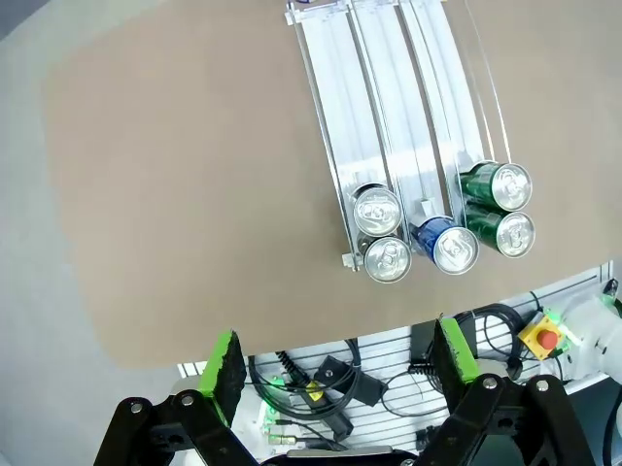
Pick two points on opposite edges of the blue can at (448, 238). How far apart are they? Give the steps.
Physical size ≈ 4.8 cm
Opposite edges: (429, 258), (461, 226)
Apparent size = √((461 - 429)² + (258 - 226)²) = 45 px
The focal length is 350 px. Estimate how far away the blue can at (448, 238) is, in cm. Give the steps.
Distance = focal length × physical size / apparent size = 350 × 4.8 / 45 = 37.3 cm
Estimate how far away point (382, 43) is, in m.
0.44
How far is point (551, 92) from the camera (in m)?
0.43
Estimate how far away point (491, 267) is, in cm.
49.3
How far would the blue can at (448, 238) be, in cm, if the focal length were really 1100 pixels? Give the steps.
Distance = focal length × physical size / apparent size = 1100 × 4.8 / 45 = 117.3 cm
